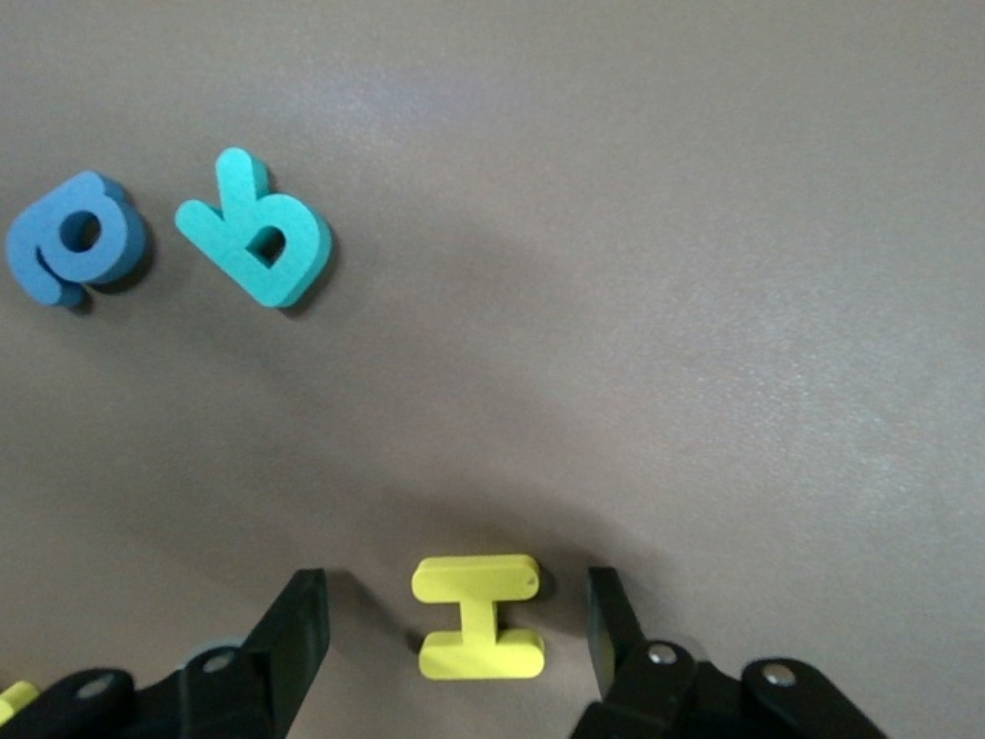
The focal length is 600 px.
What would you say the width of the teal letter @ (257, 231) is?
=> 3.0 cm
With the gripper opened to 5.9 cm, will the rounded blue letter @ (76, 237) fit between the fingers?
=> Yes
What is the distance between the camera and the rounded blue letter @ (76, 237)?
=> 15.1 cm
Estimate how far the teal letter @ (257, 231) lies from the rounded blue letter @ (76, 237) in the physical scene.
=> 5.1 cm
